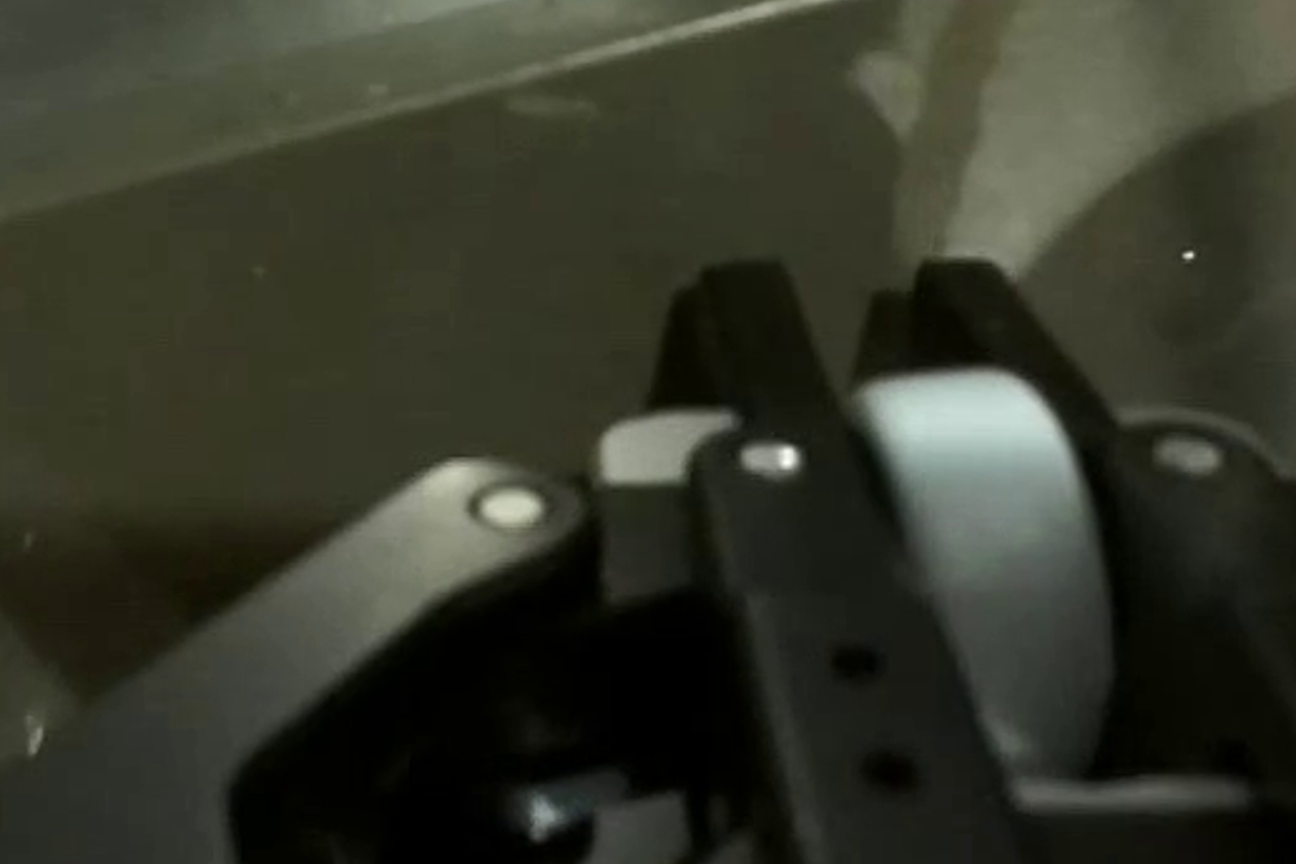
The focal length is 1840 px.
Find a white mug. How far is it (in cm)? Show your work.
Position in the image: (993, 561)
Opposite edges: (939, 370), (1093, 755)
Size in pixels = sqrt((1093 - 939)^2 + (755 - 370)^2) = 415 px
Physical size ≈ 2.9 cm
Distance = focal length * physical size / size in pixels = 1840 * 2.9 / 415 = 12.9 cm
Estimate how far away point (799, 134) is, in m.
0.174
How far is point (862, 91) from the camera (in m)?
0.173
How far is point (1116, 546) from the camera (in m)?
0.127
